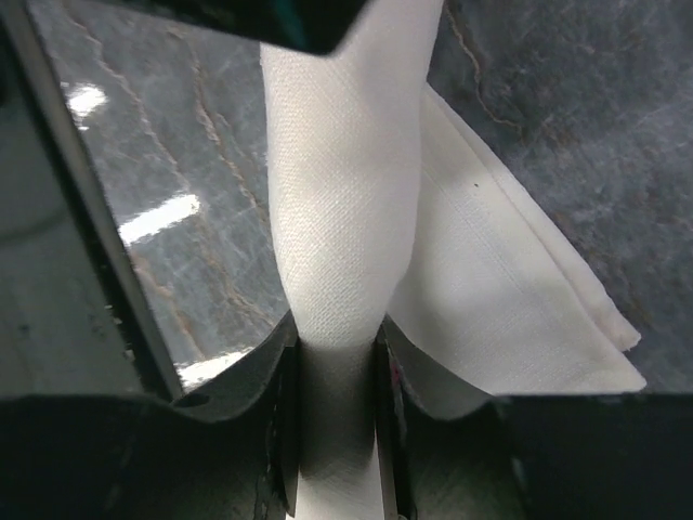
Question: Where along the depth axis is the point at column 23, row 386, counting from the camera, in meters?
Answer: 0.230 meters

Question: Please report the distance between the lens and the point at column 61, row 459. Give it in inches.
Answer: 1.2 inches

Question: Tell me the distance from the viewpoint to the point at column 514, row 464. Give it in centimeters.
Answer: 3.4 centimeters

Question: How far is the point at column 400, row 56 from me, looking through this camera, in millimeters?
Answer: 108 millimeters

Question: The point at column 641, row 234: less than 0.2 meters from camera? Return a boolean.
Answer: True

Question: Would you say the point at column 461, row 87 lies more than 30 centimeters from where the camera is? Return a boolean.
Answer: False

